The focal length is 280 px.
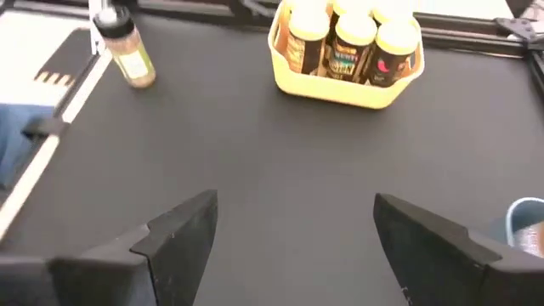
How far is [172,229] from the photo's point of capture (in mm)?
70

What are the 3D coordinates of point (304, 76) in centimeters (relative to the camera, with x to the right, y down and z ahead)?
(4.1, -10.4, 36.8)

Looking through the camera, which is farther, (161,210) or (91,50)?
(91,50)

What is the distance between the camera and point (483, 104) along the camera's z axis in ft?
1.371

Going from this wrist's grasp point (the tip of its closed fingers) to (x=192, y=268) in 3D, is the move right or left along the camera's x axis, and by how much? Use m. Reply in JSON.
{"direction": "left", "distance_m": 0.034}

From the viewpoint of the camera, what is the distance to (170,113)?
0.394m

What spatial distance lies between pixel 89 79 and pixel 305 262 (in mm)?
414

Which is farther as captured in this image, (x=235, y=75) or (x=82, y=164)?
(x=235, y=75)

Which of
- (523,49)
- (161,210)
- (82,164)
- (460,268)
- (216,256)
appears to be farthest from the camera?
(523,49)

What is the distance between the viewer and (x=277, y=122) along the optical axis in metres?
0.390

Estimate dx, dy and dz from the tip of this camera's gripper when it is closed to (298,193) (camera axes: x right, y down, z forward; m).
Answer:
(0.020, 0.030, 0.229)

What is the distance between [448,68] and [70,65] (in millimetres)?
622

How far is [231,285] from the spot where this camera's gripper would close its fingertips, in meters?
0.218

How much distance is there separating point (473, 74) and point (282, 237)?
1.361ft

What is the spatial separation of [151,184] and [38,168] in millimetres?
148

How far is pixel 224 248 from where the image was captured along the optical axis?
302mm

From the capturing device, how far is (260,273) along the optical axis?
0.954 ft

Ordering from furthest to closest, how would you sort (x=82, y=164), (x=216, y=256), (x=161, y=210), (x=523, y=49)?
(x=523, y=49) → (x=82, y=164) → (x=161, y=210) → (x=216, y=256)

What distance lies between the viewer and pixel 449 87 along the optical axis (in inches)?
17.06

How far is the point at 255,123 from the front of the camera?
389 millimetres

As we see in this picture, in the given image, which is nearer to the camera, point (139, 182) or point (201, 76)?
point (139, 182)

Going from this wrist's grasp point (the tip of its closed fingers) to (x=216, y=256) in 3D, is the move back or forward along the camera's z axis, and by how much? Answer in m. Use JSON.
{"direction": "forward", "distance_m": 0.189}

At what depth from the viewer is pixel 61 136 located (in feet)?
1.210

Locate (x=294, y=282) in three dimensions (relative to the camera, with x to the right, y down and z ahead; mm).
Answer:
(22, 135, 287)

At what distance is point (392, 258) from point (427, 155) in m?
0.325

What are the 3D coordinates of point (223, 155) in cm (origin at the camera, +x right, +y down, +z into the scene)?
(-6.5, 0.2, 36.2)

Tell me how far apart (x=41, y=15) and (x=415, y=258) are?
69.3cm
